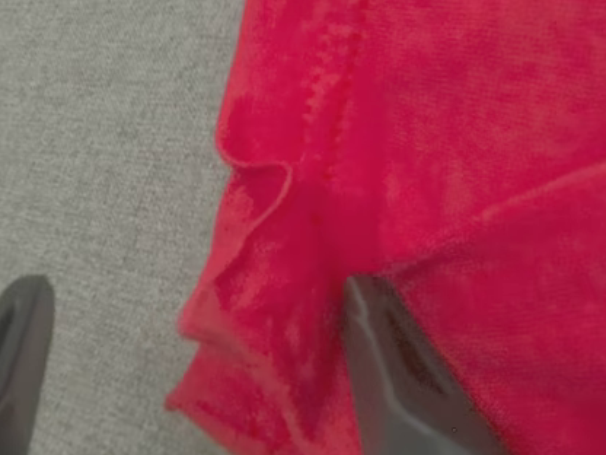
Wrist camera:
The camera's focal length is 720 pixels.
Input: Can you tell how far the surface at column 124, row 180 is from the camera, in mm? A rough figure will do.
Output: 145
Input: What's the 3D distance the surface at column 72, row 101 to the surface at column 184, row 199, in mm? A rough figure will do.
Output: 47
Input: depth from camera for the surface at column 72, row 101
(in mm) A rough figure will do.
Output: 162
Input: What's the as-the-crow-flies distance from the surface at column 124, row 180 to the surface at column 34, row 8, in mm? A rough figure will do.
Output: 75
Input: i need the depth for the surface at column 431, row 436
(in mm) A rough figure will do.
Output: 80
Input: Find the depth of the surface at column 184, row 199. (in mm) A rough figure will do.
Output: 136
